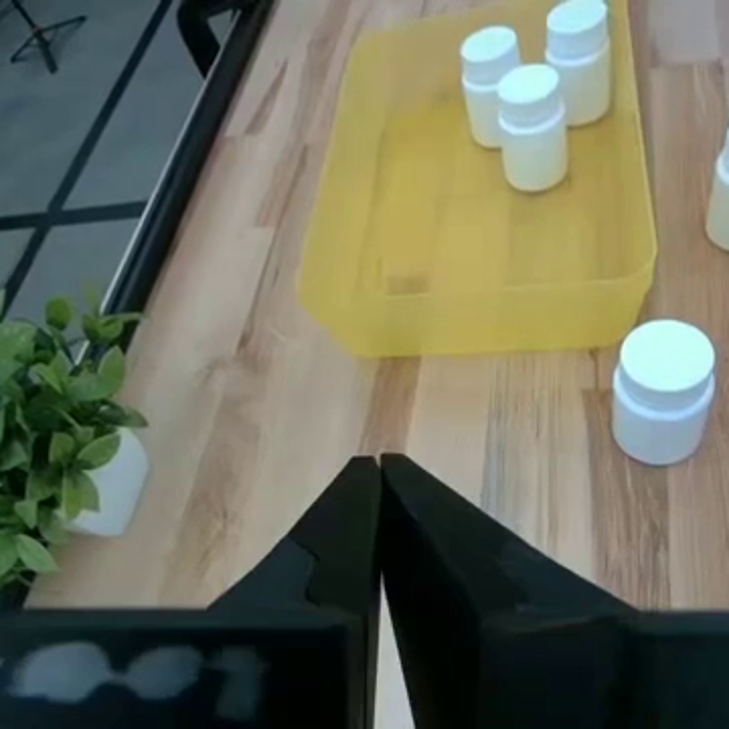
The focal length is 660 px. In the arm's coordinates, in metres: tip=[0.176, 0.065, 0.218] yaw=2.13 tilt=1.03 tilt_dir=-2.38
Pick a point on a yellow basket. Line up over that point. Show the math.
Yellow basket: at (456, 264)
Spot straight below the gripper: (520, 714)
Gap right in the picture ~ 0.007 m, after correcting for the viewing angle (in raw pixels, the point is left of the landing spot)
Gap up in the picture ~ 0.261 m
Picture right, in the arm's axes = (cos(yaw), sin(yaw)) = (cos(2.13), sin(2.13)) = (-0.531, 0.848)
Picture up, in the arm's axes = (-sin(yaw), cos(yaw)) = (-0.848, -0.531)
Move = gap right * picture right + gap up * picture up = 0.007 * (-0.531, 0.848) + 0.261 * (-0.848, -0.531) = (-0.225, -0.133) m
New position = tip + move = (0.176, 0.065) + (-0.225, -0.133) = (-0.049, -0.068) m
Distance to move = sqrt((-0.225)**2 + (-0.133)**2) = 0.261 m
Already lined up (within 0.02 m)? 0.261 >= 0.02, so no
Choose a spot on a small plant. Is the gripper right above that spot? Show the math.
Small plant: at (17, 412)
Spot straight below the gripper: (520, 714)
Gap right in the picture ~ -0.209 m
Gap up in the picture ~ 0.128 m
Picture right, in the arm's axes = (cos(yaw), sin(yaw)) = (cos(2.13), sin(2.13)) = (-0.531, 0.848)
Picture up, in the arm's axes = (-sin(yaw), cos(yaw)) = (-0.848, -0.531)
Move = gap right * picture right + gap up * picture up = -0.209 * (-0.531, 0.848) + 0.128 * (-0.848, -0.531) = (0.002, -0.245) m
New position = tip + move = (0.176, 0.065) + (0.002, -0.245) = (0.178, -0.180) m
Distance to move = sqrt(0.002**2 + (-0.245)**2) = 0.245 m
Lined up (within 0.02 m)? 0.245 >= 0.02, so no
